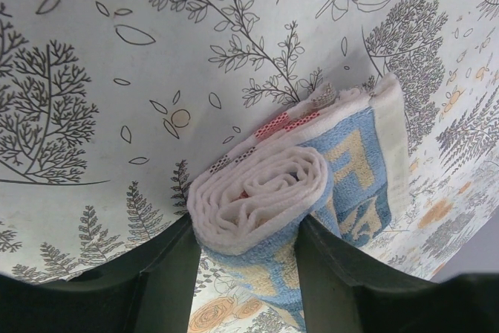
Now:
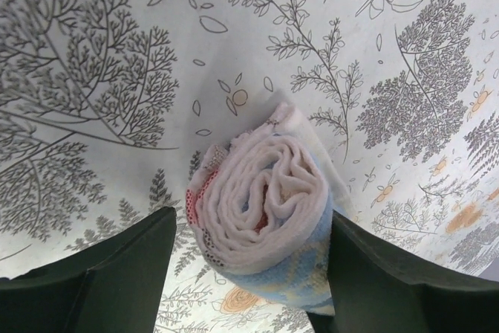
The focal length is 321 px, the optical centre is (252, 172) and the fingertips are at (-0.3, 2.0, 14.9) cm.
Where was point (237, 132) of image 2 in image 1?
[183, 157]
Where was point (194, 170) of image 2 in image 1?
[133, 202]
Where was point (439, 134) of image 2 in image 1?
[411, 137]
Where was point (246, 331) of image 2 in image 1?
out of view
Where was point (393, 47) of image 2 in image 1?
[361, 50]
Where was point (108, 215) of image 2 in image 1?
[26, 262]
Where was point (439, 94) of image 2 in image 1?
[411, 97]
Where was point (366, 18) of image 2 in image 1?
[328, 19]
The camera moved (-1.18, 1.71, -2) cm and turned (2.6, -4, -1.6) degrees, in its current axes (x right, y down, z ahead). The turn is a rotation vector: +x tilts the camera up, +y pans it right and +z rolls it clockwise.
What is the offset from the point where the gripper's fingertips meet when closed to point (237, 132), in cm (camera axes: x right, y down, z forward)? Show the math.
Same point in image 1: (183, 157)
Lens distortion: small
With the camera's turn undone = (183, 157) rotated by (-2.6, 4, 1.6) degrees = (206, 170)
Disparity in y = 170 - 132 = 38 px
Pixels from centre = 170 - 172 = -2 px
Depth = (focal length * move down - pixels from centre * move ahead) / disparity = (321 * 1.71 - (-2) * (-2)) / 38 = (548.91 - 4) / 38 = 544.91 / 38 = 14.3 cm
Right of the camera = (x - centre x) * depth / focal length = (237 - 252) * 14.3 / 321 = -0.7 cm
Down from the camera = (y - centre y) * depth / focal length = (132 - 172) * 14.3 / 321 = -1.8 cm
From the fingertips = (right, down, depth) - fingertips = (-0.7, -1.8, 14.3) - (-0.3, 2.0, 14.9) = (-0.4, -3.8, -0.6) cm
Between the fingers? no
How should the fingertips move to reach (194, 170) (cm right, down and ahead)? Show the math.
Same point in image 1: (133, 202)
Lens distortion: small
With the camera's turn undone = (133, 202) rotated by (-2.6, 4, 1.6) degrees = (156, 213)
Disparity in y = 213 - 170 = 43 px
Pixels from centre = 213 - 172 = 41 px
Depth = (focal length * move down - pixels from centre * move ahead) / disparity = (321 * 1.71 - 41 * (-2)) / 43 = (548.91 - (-82)) / 43 = 630.91 / 43 = 14.7 cm
Right of the camera = (x - centre x) * depth / focal length = (194 - 252) * 14.7 / 321 = -2.7 cm
Down from the camera = (y - centre y) * depth / focal length = (170 - 172) * 14.7 / 321 = -0.1 cm
From the fingertips = (right, down, depth) - fingertips = (-2.7, -0.1, 14.7) - (-0.3, 2.0, 14.9) = (-2.4, -2.1, -0.2) cm
Between the fingers? maybe
